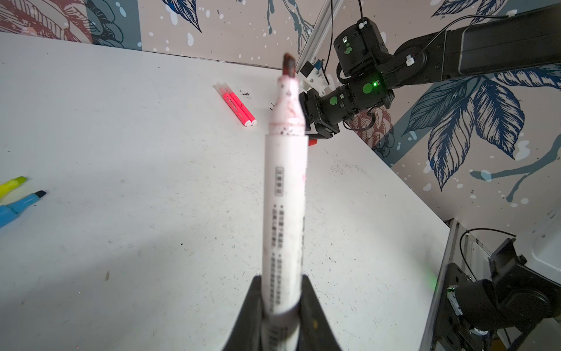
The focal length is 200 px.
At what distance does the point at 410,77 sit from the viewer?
0.288 m

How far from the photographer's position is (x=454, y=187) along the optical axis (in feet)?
1.861

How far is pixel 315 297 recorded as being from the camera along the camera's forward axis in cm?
6.8

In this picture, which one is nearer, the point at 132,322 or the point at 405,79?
the point at 132,322

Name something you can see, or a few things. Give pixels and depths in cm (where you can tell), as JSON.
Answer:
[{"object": "red cap", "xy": [313, 142]}, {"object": "white pen", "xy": [283, 213], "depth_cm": 6.3}]

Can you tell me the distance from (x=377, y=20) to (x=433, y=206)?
56.5 cm

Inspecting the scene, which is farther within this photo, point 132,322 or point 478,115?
point 478,115

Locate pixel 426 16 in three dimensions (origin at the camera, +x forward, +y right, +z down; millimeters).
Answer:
(524, 391, -384)

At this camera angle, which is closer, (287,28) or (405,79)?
(405,79)

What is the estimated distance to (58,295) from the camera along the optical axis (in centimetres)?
16.8

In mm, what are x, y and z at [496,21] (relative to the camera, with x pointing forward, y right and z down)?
(229, 252, -162)

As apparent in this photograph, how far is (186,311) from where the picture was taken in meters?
0.198

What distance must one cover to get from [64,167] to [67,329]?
0.162 metres

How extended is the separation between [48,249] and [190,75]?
389 millimetres

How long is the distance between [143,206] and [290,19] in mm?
693

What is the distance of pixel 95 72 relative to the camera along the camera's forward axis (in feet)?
1.111

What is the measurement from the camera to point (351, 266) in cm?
32.1

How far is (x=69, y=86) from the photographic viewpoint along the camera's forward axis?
0.300m
